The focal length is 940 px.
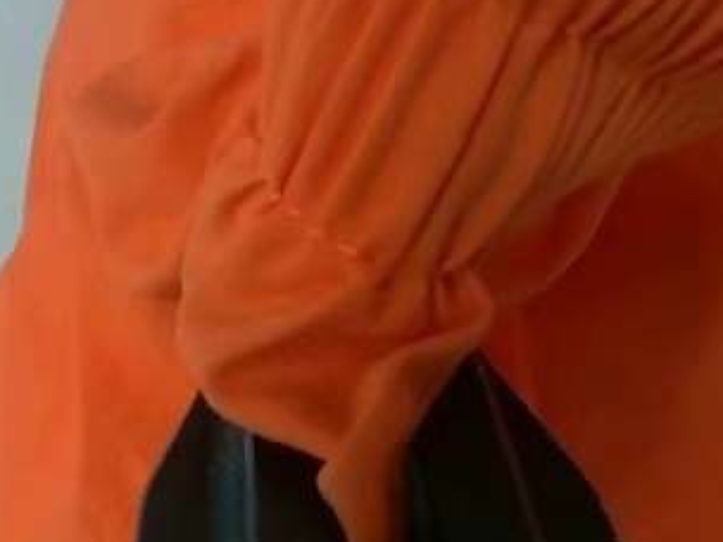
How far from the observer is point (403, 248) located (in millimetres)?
65

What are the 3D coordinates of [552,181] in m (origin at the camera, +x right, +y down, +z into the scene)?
(0.013, -0.006, 0.067)

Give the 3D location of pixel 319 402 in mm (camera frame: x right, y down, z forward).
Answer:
(-3, 9, 66)

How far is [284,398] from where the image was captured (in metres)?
0.066

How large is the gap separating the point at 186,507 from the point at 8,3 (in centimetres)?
29.1

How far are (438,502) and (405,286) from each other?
15 millimetres

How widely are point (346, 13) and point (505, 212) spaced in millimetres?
18

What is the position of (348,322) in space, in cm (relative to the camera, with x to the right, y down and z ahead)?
(-0.1, 0.4, 6.5)

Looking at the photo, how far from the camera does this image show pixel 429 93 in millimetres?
62

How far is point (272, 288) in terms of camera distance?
0.065 m

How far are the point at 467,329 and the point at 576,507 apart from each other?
1.4 cm

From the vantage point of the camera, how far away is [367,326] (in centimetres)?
6.6

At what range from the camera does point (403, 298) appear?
0.217 feet

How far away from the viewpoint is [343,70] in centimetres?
6.2

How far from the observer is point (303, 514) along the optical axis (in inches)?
2.47

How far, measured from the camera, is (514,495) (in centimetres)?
6.5
